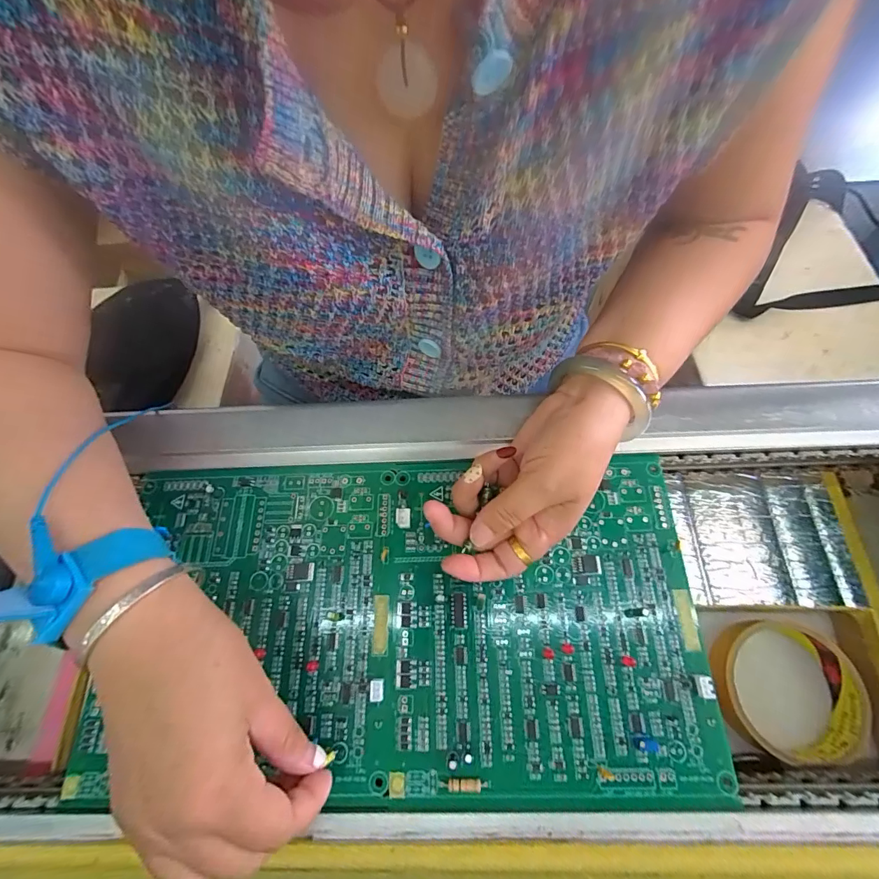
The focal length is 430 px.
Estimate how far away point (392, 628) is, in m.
0.256
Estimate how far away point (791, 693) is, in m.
0.274
